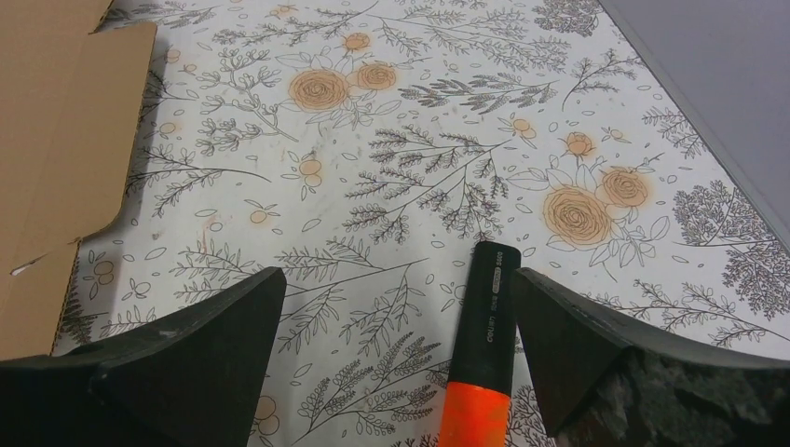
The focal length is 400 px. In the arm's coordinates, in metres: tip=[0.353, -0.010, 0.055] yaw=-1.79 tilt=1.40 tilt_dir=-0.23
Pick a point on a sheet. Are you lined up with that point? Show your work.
Sheet: at (374, 134)
Spot straight below the gripper: (391, 321)
Offset right in the picture: about -0.013 m
Offset up in the picture: about 0.119 m
Picture right, in the arm's axes = (cos(yaw), sin(yaw)) = (cos(-1.79), sin(-1.79)) = (-0.217, -0.976)
Picture up, in the arm's axes = (-sin(yaw), cos(yaw)) = (0.976, -0.217)
Move = offset right * picture right + offset up * picture up = -0.013 * (-0.217, -0.976) + 0.119 * (0.976, -0.217) = (0.119, -0.013) m
Target = tip + move = (0.353, -0.010) + (0.119, -0.013) = (0.472, -0.023) m
Distance to move = sqrt(0.119^2 + (-0.013)^2) = 0.120 m
Lined up (within 0.02 m)? 0.120 >= 0.02, so no
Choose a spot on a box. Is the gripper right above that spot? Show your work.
Box: at (73, 69)
Spot straight below the gripper: (391, 321)
Offset right in the picture: about -0.214 m
Offset up in the picture: about 0.164 m
Picture right, in the arm's axes = (cos(yaw), sin(yaw)) = (cos(-1.79), sin(-1.79)) = (-0.217, -0.976)
Picture up, in the arm's axes = (-sin(yaw), cos(yaw)) = (0.976, -0.217)
Move = offset right * picture right + offset up * picture up = -0.214 * (-0.217, -0.976) + 0.164 * (0.976, -0.217) = (0.207, 0.173) m
Target = tip + move = (0.353, -0.010) + (0.207, 0.173) = (0.560, 0.163) m
Distance to move = sqrt(0.207^2 + 0.173^2) = 0.270 m
Lined up (within 0.02 m)? 0.270 >= 0.02, so no
